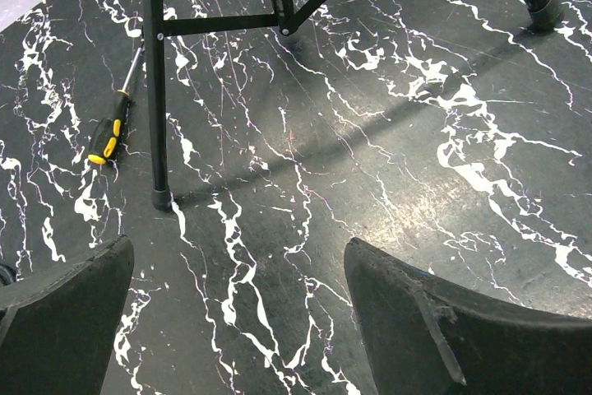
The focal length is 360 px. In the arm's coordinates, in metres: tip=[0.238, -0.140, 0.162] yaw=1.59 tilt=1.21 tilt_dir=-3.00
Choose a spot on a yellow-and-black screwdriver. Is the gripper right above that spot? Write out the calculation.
Yellow-and-black screwdriver: pixel (108, 140)
Where the gripper would land: (296, 278)
Offset right in the image ≈ -0.186 m
Offset up in the image ≈ 0.145 m
Image right, in the arm's axes = (cos(yaw), sin(yaw)) = (cos(1.59), sin(1.59)) = (-0.019, 1.000)
Image up, in the arm's axes = (-sin(yaw), cos(yaw)) = (-1.000, -0.019)
Move = offset right × image right + offset up × image up = -0.186 × (-0.019, 1.000) + 0.145 × (-1.000, -0.019) = (-0.141, -0.189) m
Target = tip + move = (0.238, -0.140) + (-0.141, -0.189) = (0.097, -0.329) m
Distance to move = √((-0.141)² + (-0.189)²) = 0.236 m
Lined up (within 0.02 m)? 0.236 ≥ 0.02, so no
